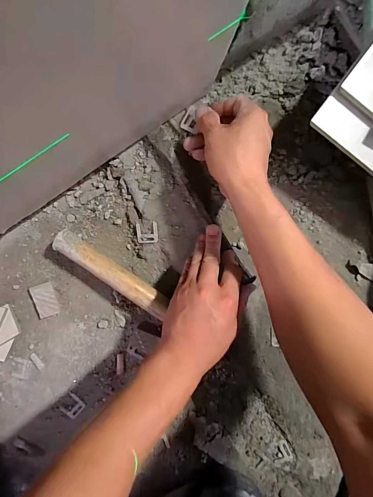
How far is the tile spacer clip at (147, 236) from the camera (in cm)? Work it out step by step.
Opposite edges: (135, 232), (158, 232)
Actual size ≈ 3.2 cm
Size in pixels = 158 - 135 = 23 px
Focal length ≈ 300 px
Depth = focal length · actual size / size in pixels = 300 · 3.2 / 23 = 41.7 cm
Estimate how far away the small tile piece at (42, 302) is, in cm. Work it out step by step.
Opposite edges: (39, 284), (50, 317)
Actual size ≈ 5.1 cm
Size in pixels = √((50 - 39)² + (317 - 284)²) = 35 px
Depth = focal length · actual size / size in pixels = 300 · 5.1 / 35 = 43.7 cm
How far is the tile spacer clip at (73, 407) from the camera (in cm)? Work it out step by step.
Opposite edges: (79, 397), (64, 414)
Actual size ≈ 3.5 cm
Size in pixels = √((79 - 64)² + (414 - 397)²) = 23 px
Depth = focal length · actual size / size in pixels = 300 · 3.5 / 23 = 45.7 cm
